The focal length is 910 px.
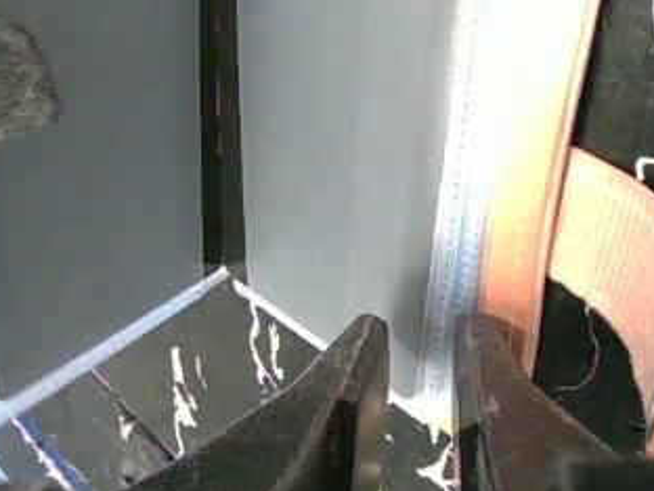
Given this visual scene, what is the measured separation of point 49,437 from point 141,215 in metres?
0.25

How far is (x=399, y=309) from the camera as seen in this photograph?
0.15 m

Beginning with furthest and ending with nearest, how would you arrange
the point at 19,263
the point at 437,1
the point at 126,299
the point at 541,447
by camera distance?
the point at 126,299 > the point at 19,263 > the point at 437,1 > the point at 541,447

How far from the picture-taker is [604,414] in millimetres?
137

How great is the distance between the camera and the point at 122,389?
0.30 metres

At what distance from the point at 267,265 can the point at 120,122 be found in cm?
4.0

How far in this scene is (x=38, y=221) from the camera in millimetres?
146

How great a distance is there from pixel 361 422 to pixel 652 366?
44 mm

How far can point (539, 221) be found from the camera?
129mm

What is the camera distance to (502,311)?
0.457ft

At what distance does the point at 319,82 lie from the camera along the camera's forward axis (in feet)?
0.48

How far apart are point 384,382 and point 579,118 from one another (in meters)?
0.05

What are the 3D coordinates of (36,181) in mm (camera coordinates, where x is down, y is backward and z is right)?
(-10, -143, -43)

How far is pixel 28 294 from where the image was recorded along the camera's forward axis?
5.93 inches

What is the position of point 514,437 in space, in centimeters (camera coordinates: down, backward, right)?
(1.9, -8.9, 1.9)

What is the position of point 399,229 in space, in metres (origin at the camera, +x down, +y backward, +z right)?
(-0.002, -0.145, 0.012)

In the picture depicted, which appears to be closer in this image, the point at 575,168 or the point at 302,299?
the point at 575,168

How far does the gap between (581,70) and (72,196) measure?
8.1 cm

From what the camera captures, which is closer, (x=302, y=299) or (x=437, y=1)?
(x=437, y=1)

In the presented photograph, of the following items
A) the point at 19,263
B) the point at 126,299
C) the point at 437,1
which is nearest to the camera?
the point at 437,1

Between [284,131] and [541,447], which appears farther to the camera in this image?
[284,131]

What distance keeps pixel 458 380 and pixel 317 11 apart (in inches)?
2.39

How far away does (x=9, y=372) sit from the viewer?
0.15m
